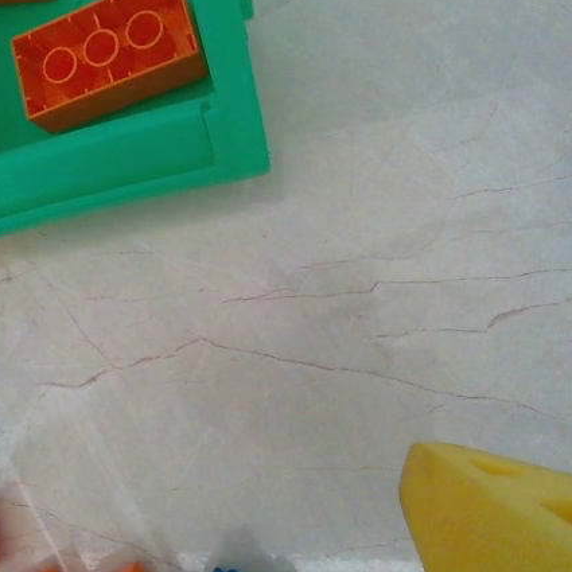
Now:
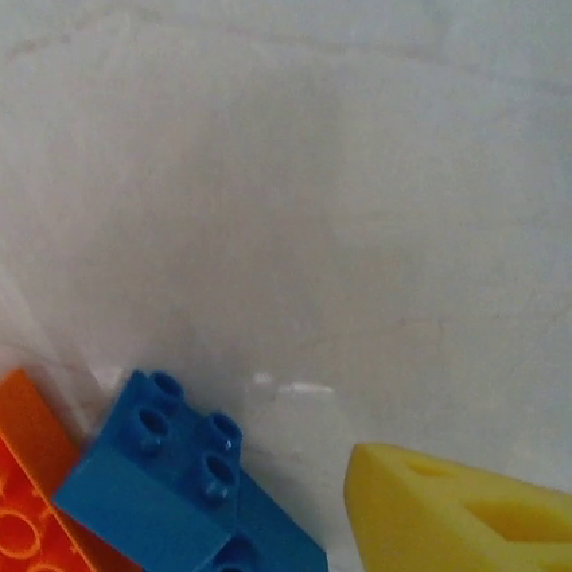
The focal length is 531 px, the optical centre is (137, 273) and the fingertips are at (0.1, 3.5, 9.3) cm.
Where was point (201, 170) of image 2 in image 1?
[254, 435]
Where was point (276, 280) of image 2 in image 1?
[307, 507]
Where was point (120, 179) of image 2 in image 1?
[203, 438]
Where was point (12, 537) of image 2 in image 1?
out of view
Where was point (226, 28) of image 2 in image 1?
[264, 355]
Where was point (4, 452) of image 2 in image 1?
out of view
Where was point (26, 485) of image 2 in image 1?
out of view
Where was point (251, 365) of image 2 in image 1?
[294, 565]
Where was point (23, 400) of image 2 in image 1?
out of view
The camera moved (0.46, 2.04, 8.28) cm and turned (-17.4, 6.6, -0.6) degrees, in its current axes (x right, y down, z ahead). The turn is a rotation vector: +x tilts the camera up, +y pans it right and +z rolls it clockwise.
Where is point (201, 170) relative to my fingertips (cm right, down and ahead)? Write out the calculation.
Same point in image 1: (254, 435)
Lens distortion: small
Without the rotation = (254, 435) rotated by (17.4, -6.6, 0.6) degrees = (186, 268)
Parallax in y = 268 - 170 = 98 px
Pixels from centre = 268 - 273 = -5 px
Depth = (focal length × move down - pixels from centre × move ahead) / parallax = (531 × 2.04 - (-5) × 8.28) / 98 = (1083.24 - (-41.4)) / 98 = 1124.64 / 98 = 11.5 cm
Right of the camera = (x - centre x) × depth / focal length = (201 - 137) × 11.5 / 531 = 1.4 cm
Down from the camera = (y - centre y) × depth / focal length = (170 - 273) × 11.5 / 531 = -2.2 cm
From the fingertips = (right, down, depth) - fingertips = (1.4, -2.2, 11.5) - (0.1, 3.5, 9.3) = (1.3, -5.7, 2.2) cm
Between the fingers? no
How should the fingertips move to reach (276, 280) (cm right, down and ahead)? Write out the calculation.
Same point in image 1: (307, 507)
Lens distortion: small
Without the rotation = (307, 507) rotated by (17.4, -6.6, 0.6) degrees = (229, 330)
Parallax in y = 330 - 280 = 50 px
Pixels from centre = 330 - 273 = 57 px
Depth = (focal length × move down - pixels from centre × move ahead) / parallax = (531 × 2.04 - 57 × 8.28) / 50 = (1083.24 - 471.96) / 50 = 611.28 / 50 = 12.2 cm
Right of the camera = (x - centre x) × depth / focal length = (276 - 137) × 12.2 / 531 = 3.2 cm
Down from the camera = (y - centre y) × depth / focal length = (280 - 273) × 12.2 / 531 = 0.2 cm
From the fingertips = (right, down, depth) - fingertips = (3.2, 0.2, 12.2) - (0.1, 3.5, 9.3) = (3.1, -3.3, 2.9) cm
Between the fingers? no
